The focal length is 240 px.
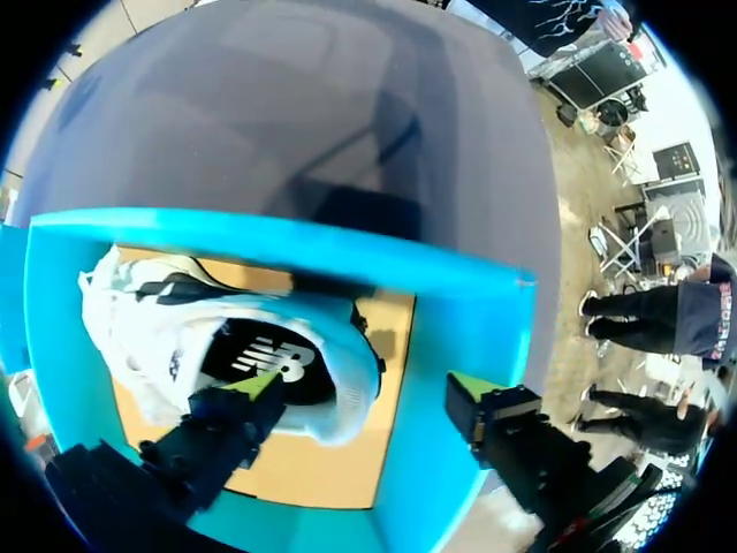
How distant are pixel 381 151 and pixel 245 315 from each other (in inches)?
8.05

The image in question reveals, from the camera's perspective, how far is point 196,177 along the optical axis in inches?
7.53

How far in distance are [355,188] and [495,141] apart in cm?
21.4

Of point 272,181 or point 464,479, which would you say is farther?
point 272,181

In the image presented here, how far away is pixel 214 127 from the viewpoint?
0.19 meters

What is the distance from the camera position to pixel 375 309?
0.714 feet

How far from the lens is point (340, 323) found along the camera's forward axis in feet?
0.45

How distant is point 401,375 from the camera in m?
0.22

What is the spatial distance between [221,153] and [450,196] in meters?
0.25

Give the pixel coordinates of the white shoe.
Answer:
[139,312]

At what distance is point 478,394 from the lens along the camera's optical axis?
0.08m

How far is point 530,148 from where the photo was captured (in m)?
0.27

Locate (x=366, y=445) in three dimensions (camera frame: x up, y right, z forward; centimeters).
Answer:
(-17.2, 0.0, 21.5)

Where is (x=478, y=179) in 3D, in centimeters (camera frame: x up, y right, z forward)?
(12.0, 13.1, 24.7)

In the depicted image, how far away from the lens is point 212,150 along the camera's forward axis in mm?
194

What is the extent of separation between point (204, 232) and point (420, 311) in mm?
175

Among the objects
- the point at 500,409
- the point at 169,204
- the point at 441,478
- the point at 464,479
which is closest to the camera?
the point at 500,409

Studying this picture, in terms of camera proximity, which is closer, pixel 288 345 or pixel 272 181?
pixel 288 345
